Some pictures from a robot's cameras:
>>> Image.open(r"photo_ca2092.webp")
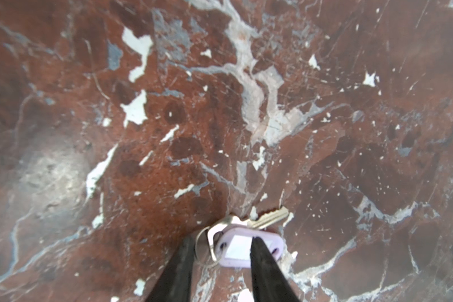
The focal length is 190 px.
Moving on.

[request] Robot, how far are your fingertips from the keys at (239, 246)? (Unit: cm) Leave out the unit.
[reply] 2.1
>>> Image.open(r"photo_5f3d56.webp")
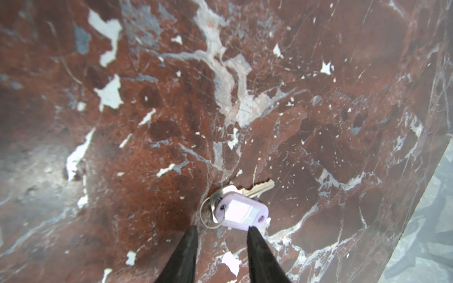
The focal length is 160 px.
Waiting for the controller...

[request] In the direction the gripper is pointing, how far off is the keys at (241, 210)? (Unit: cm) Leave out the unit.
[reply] 1.6
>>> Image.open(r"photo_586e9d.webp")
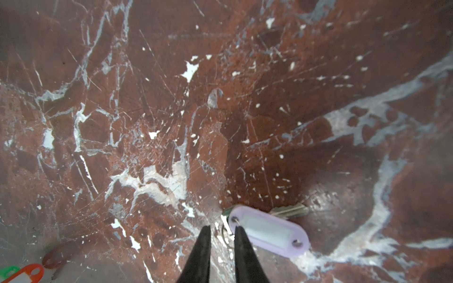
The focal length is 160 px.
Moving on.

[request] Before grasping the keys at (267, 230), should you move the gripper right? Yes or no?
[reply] Yes.
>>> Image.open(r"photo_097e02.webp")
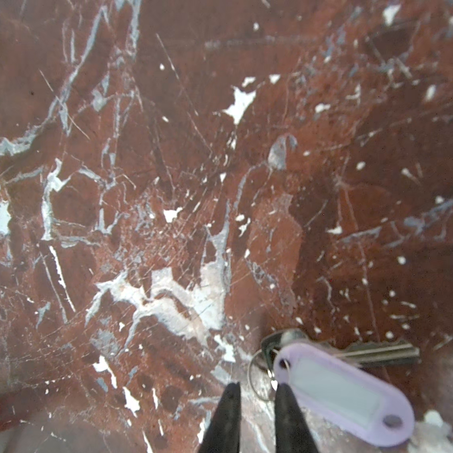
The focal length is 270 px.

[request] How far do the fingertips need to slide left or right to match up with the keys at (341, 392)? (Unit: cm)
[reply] right: 3.1
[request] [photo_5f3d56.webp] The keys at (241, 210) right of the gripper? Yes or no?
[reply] Yes.
